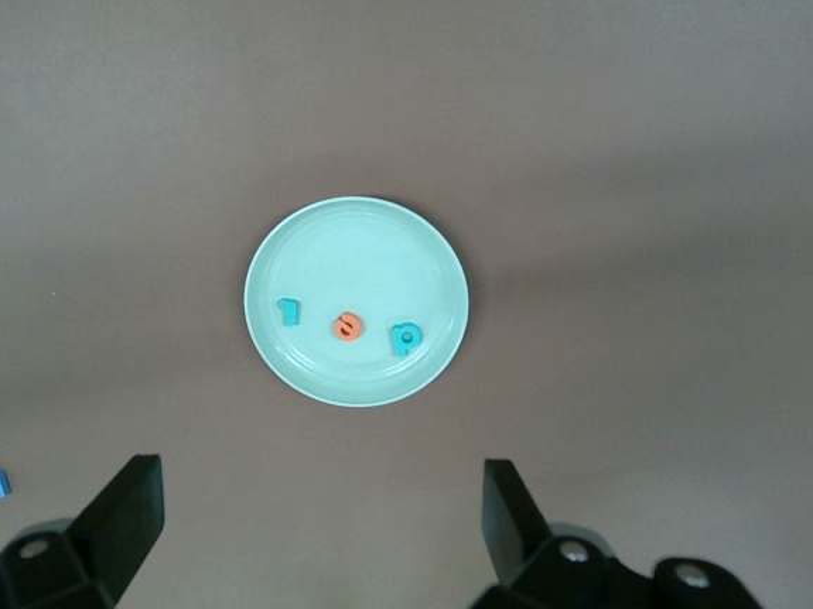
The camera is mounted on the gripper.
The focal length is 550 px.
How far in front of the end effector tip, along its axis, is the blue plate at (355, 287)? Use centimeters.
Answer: 34.1 centimeters
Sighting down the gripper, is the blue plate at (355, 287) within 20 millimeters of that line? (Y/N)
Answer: Y
